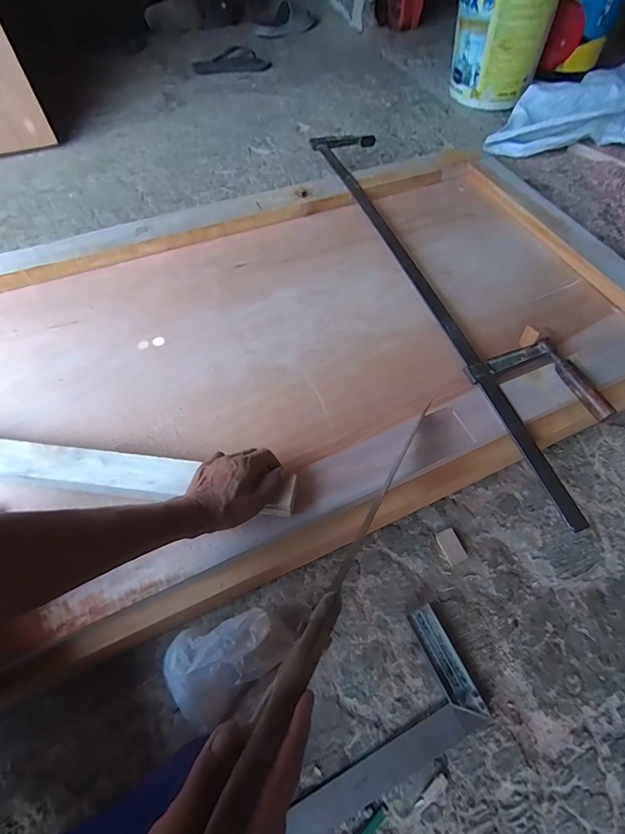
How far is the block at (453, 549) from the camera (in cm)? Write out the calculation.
Endpoints: (443, 530), (460, 564)
True size ≈ 5.9 cm
Apparent size = √((460 - 443)² + (564 - 530)²) = 38 px
Focal length ≈ 400 px
Distance = focal length · true size / apparent size = 400 · 5.9 / 38 = 62.1 cm
